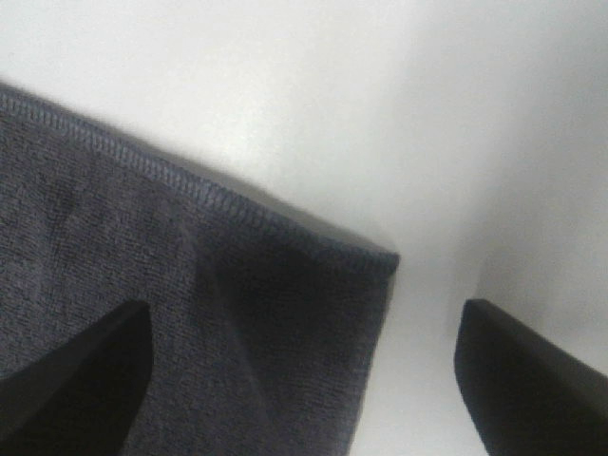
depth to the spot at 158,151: 5.3 in.
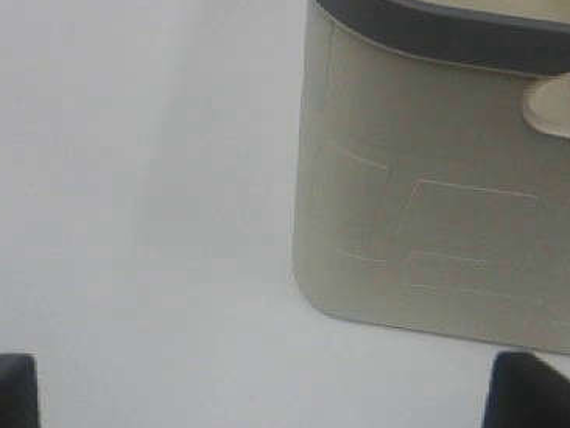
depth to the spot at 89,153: 18.3 in.
